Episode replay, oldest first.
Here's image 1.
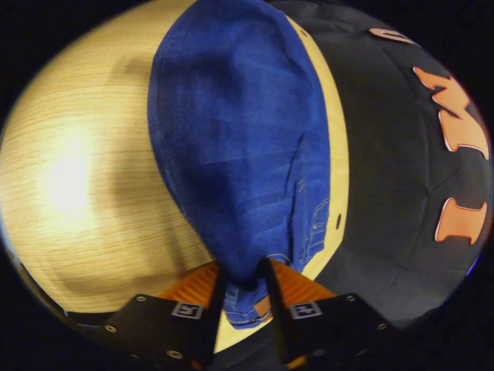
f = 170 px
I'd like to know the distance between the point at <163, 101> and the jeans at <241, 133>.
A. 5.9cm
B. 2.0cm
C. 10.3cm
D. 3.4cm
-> A.
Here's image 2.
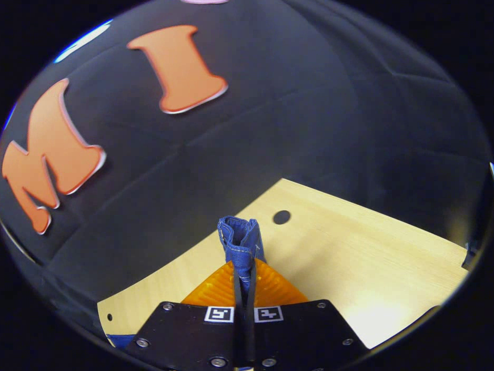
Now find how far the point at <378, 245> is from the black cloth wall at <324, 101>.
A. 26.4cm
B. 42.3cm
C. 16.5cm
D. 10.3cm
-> B.
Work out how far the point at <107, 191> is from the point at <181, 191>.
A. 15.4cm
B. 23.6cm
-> A.
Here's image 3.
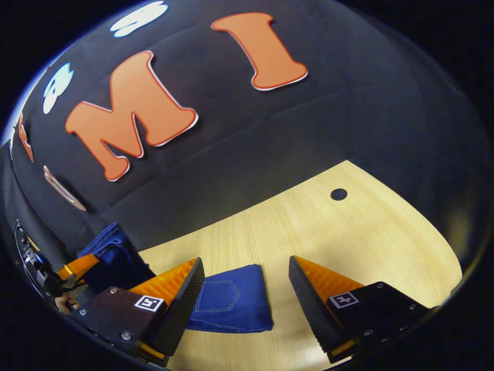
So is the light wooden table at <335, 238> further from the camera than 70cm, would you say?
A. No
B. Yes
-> A.
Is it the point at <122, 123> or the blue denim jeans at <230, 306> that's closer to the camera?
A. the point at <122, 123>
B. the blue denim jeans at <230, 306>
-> B.
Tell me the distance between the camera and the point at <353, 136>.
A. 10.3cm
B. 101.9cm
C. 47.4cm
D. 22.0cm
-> C.
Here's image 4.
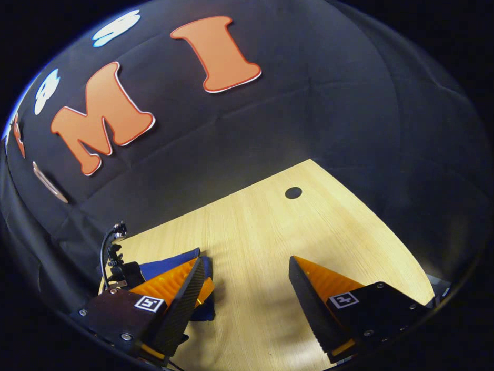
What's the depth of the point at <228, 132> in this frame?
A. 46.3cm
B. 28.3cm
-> A.
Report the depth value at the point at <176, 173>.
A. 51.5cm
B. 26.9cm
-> A.
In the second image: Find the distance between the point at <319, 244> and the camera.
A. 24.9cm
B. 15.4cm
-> A.
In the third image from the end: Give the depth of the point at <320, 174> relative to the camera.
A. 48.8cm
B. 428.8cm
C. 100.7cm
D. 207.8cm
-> A.
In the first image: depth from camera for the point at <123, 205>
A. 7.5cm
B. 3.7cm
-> A.
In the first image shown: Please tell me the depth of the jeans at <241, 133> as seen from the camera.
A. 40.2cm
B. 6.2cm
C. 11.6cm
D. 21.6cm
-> C.
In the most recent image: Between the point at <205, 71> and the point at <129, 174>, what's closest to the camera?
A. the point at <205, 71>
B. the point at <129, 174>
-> A.
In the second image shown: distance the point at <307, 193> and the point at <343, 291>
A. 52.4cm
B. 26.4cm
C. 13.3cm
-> B.
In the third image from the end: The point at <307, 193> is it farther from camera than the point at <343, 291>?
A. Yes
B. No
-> A.
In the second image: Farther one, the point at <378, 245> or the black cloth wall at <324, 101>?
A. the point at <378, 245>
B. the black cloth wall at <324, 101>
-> B.
